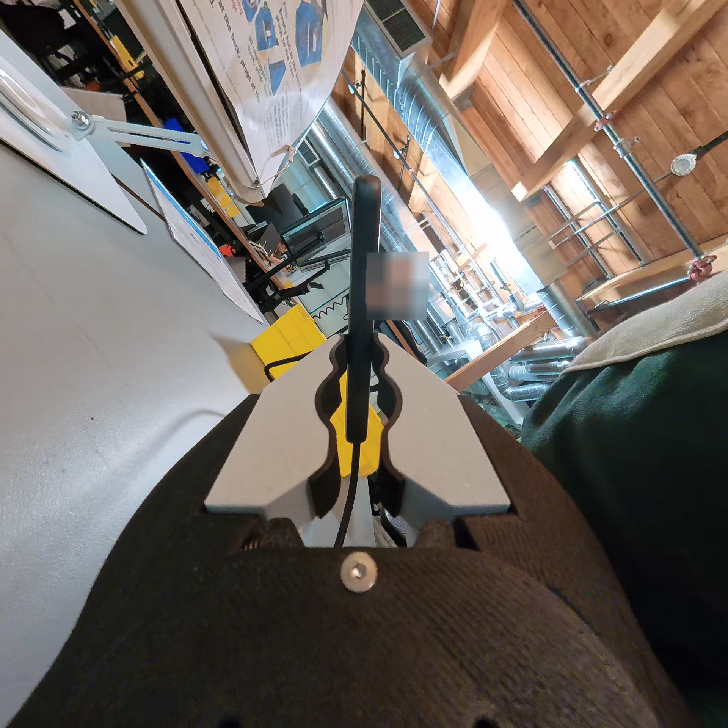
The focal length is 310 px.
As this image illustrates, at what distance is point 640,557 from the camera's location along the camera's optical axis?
0.192 meters

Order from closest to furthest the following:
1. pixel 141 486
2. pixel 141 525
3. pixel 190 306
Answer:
pixel 141 525 < pixel 141 486 < pixel 190 306

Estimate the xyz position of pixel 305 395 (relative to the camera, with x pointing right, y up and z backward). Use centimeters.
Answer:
(-1.8, -1.0, -9.4)

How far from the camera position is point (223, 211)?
244.1cm

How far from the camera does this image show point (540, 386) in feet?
12.171

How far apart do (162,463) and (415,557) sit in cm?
15.9

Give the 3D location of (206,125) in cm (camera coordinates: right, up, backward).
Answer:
(-14.0, 21.1, -27.1)

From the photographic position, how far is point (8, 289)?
0.461ft

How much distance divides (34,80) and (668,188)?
3.297 meters

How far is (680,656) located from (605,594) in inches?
8.80

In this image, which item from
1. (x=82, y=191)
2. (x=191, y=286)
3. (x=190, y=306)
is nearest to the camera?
(x=82, y=191)

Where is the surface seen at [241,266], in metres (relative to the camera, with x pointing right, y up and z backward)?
(-1.277, 1.020, -3.190)

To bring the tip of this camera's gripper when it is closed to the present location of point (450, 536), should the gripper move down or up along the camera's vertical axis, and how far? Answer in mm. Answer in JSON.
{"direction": "down", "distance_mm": 47}

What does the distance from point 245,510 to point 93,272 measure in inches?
9.48

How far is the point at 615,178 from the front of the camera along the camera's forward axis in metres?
2.471

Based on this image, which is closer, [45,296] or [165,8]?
[45,296]

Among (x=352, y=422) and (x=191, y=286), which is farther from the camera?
(x=191, y=286)

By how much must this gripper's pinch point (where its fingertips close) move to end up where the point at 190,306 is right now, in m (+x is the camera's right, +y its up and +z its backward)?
(-0.196, 0.050, -0.191)

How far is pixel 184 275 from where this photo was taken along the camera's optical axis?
0.396 m

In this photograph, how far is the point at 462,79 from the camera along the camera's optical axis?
2899 mm

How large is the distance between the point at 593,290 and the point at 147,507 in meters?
3.607

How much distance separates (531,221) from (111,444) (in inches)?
126.83

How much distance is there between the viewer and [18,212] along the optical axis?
0.589 feet

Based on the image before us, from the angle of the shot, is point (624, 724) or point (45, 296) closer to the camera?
point (624, 724)

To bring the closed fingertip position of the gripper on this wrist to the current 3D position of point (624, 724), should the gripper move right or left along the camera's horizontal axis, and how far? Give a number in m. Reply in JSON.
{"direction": "right", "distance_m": 0.031}

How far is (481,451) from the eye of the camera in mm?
76

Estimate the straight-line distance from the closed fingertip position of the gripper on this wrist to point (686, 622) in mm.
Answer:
252
